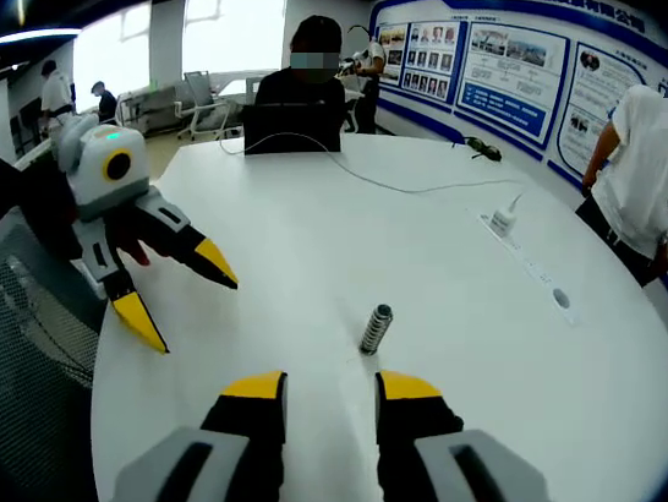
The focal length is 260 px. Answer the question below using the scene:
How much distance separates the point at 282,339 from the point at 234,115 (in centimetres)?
208.0

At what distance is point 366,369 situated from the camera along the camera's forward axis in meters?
0.199

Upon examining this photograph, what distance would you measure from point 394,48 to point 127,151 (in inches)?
167.57

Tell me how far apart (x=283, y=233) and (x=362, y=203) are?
14.5 centimetres

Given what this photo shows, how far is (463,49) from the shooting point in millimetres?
1868

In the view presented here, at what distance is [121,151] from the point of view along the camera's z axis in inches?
5.40

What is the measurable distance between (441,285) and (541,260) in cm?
25.3

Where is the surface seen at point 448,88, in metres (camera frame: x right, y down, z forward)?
(1.307, -1.851, 2.310)

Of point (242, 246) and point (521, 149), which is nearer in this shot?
point (242, 246)

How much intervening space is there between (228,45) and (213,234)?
4.393 meters

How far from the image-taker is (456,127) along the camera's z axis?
2.395 metres

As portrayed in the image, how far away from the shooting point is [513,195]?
21.91 inches

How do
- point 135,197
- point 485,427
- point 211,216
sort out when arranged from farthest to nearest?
point 211,216 → point 135,197 → point 485,427

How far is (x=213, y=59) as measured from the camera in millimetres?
2935

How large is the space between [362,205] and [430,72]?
320.3 centimetres

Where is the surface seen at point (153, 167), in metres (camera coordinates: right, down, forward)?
(-1.975, -0.923, 2.217)

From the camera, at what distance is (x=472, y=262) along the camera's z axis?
0.322m

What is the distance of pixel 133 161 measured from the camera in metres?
0.152

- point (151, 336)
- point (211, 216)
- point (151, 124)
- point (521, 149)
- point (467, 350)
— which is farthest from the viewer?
point (151, 124)

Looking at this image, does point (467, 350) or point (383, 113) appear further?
point (383, 113)

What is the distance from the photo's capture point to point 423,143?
0.768 m

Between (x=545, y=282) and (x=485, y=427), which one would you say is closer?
(x=485, y=427)

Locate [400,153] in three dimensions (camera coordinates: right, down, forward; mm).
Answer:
(177, -258, 634)
